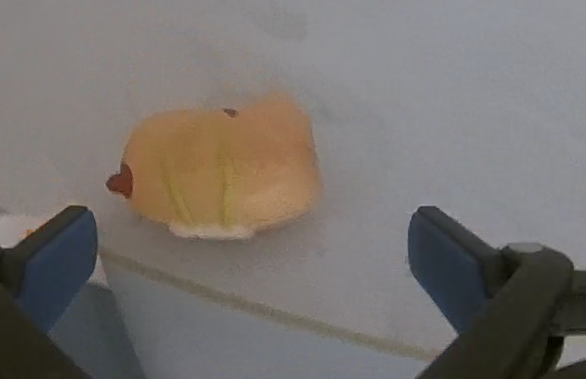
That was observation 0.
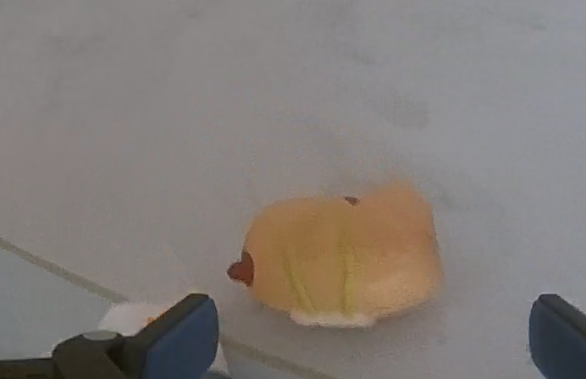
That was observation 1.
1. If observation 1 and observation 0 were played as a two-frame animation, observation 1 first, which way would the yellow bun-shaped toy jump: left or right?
left
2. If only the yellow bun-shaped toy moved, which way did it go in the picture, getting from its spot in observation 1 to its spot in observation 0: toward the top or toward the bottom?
toward the top
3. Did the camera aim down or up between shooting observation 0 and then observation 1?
up
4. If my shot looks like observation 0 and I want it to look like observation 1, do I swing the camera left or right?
left
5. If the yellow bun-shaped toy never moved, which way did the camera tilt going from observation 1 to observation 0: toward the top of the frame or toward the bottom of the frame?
toward the bottom of the frame
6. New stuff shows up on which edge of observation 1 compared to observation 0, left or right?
left
